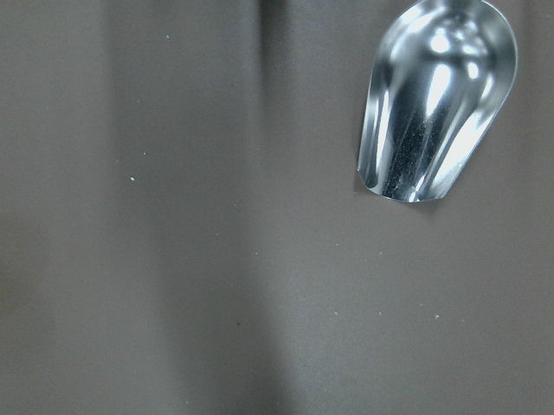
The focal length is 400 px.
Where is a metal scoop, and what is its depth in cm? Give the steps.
Pixel: (437, 104)
Edges: (368, 81), (496, 115)
Span in the image = sqrt((496 - 368)^2 + (115 - 81)^2) = 132 px
True span: about 9.6 cm
Distance from the camera = focal length * true span / span in the image = 400 * 9.6 / 132 = 29.1 cm
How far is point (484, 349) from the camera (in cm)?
32.7
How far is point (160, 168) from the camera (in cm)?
32.7
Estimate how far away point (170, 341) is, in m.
0.337
